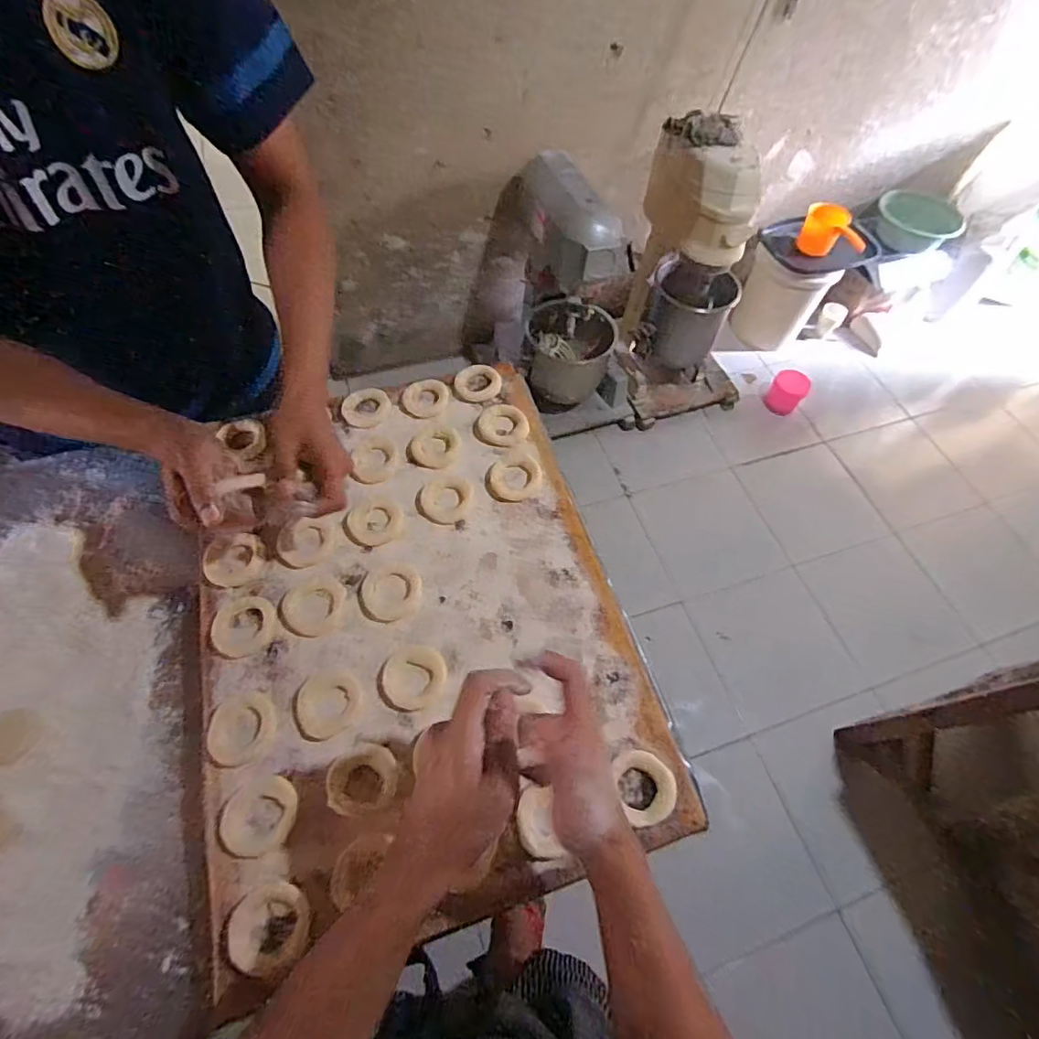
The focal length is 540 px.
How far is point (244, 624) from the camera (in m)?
0.55
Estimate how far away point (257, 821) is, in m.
0.47
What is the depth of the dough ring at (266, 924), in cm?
42.9
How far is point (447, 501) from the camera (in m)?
0.63
